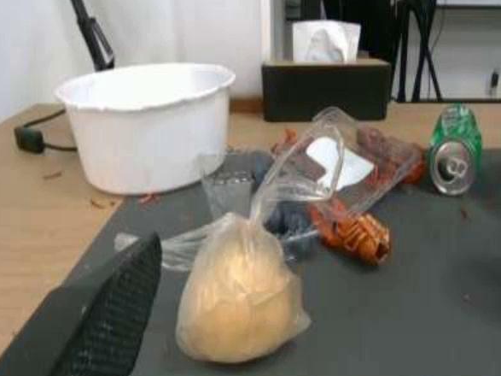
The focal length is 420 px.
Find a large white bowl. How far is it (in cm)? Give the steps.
Position in the image: (144, 120)
Endpoints: (75, 135), (227, 121)
Size in pixels = √((227 - 75)² + (135 - 121)²) = 153 px
True size ≈ 18.2 cm
Depth = focal length × true size / size in pixels = 420 × 18.2 / 153 = 50.0 cm
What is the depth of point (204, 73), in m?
0.64
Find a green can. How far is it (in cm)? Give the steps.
Position in the image: (455, 157)
Endpoints: (430, 147), (480, 152)
Size in pixels = √((480 - 430)² + (152 - 147)²) = 50 px
True size ≈ 5.7 cm
Depth = focal length × true size / size in pixels = 420 × 5.7 / 50 = 47.9 cm
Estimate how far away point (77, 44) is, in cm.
83.6
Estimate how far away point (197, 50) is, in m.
0.80
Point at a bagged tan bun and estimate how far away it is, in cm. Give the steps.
Position in the image: (241, 302)
Endpoints: (189, 277), (309, 322)
Size in pixels = √((309 - 189)² + (322 - 277)²) = 128 px
True size ≈ 8.7 cm
Depth = focal length × true size / size in pixels = 420 × 8.7 / 128 = 28.5 cm
